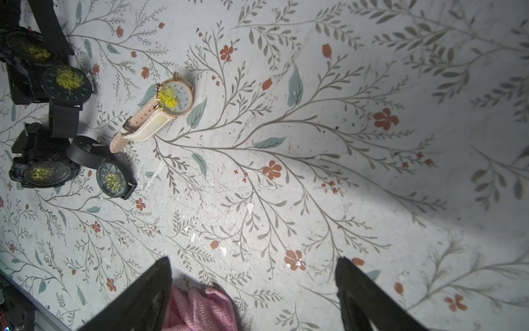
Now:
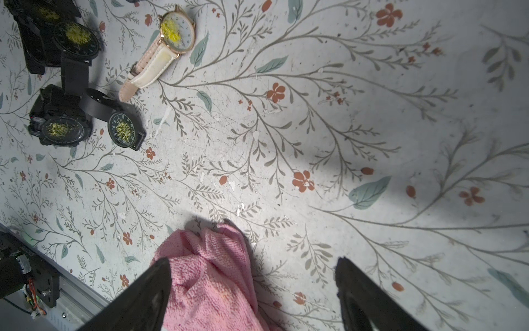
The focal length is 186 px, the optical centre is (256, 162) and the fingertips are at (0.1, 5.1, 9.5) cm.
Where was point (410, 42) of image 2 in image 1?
[405, 148]
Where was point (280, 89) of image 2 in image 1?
[276, 168]
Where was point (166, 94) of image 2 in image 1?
[160, 150]
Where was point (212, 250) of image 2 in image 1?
[200, 321]
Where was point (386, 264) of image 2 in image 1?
out of view
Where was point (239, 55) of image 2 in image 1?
[236, 126]
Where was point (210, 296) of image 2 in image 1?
out of view
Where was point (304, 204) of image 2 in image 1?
[295, 282]
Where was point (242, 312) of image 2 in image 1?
out of view
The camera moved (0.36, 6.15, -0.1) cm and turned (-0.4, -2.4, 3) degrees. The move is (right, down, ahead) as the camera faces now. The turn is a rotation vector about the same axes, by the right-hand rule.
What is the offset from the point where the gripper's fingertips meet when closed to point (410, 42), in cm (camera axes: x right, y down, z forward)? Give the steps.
Same point in image 1: (405, 148)
Lens distortion: small
With the camera's turn undone = (405, 148) rotated by (0.4, 2.4, -3) degrees = (417, 138)
Shift in y = 138 - 42 = 96 px
Pixels from centre = 138 - 162 = -24 px
Depth = (focal length * move down - pixels from centre * move ahead) / shift = (186 * 6.15 - (-24) * (-0.1)) / 96 = (1143.9 - 2.4) / 96 = 1141.5 / 96 = 11.9 cm
Right of the camera ~ 9.9 cm
Down from the camera ~ -7.2 cm
From the fingertips = (right, down, depth) - fingertips = (9.9, -7.2, 11.9) - (0.1, 5.1, 9.5) = (9.8, -12.3, 2.4) cm
Would closing now pinch that exact spot? no
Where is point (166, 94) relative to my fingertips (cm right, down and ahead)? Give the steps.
Same point in image 1: (160, 150)
Lens distortion: small, but non-square pixels can throw off triangulation
Estimated depth ~ 20.7 cm
Right of the camera ~ -10.0 cm
Down from the camera ~ -7.0 cm
From the fingertips = (right, down, depth) - fingertips = (-10.0, -7.0, 20.7) - (0.1, 5.1, 9.5) = (-10.1, -12.1, 11.2) cm
Would closing now pinch that exact spot? no
